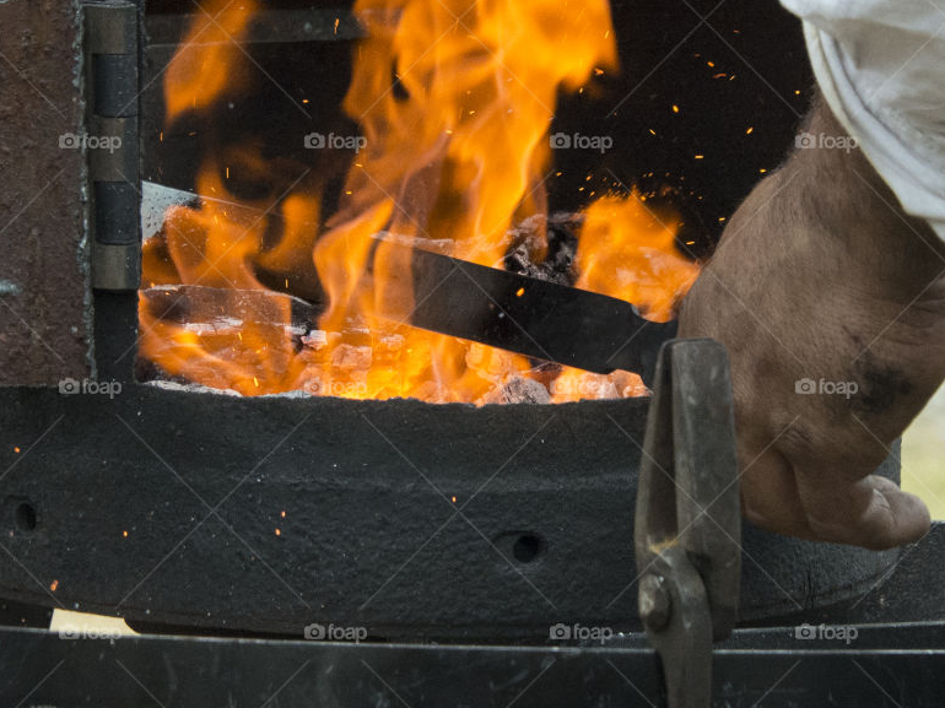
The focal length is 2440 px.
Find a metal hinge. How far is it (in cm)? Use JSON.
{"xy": [114, 142], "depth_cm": 105.2}
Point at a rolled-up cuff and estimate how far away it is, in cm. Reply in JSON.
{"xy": [933, 171], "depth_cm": 81.3}
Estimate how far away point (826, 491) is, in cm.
95.8
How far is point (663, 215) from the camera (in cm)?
135.0
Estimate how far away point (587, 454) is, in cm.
110.0
